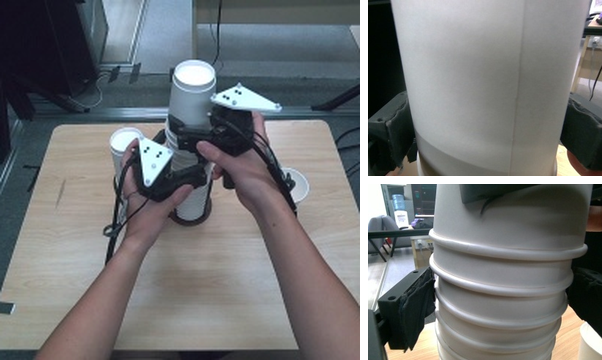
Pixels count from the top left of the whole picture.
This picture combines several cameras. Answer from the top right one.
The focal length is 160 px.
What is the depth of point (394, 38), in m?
1.005
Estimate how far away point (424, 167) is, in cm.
7.3
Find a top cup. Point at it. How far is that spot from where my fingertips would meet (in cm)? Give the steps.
Where the fingertips would meet: at (484, 97), depth: about 11.2 cm
Top cup: at (463, 80), depth: about 4.8 cm
Forward = object depth - fingertip depth = 4.8 - 11.2 = -6.4 cm
Right of the fingertips: about -1.1 cm
Down from the fingertips: about -0.9 cm
Straight-line distance = sqrt(forward^2 + right^2 + down^2) = sqrt((-6.4)^2 + (-1.1)^2 + (-0.9)^2) = 6.6 cm
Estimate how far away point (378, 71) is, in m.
0.972
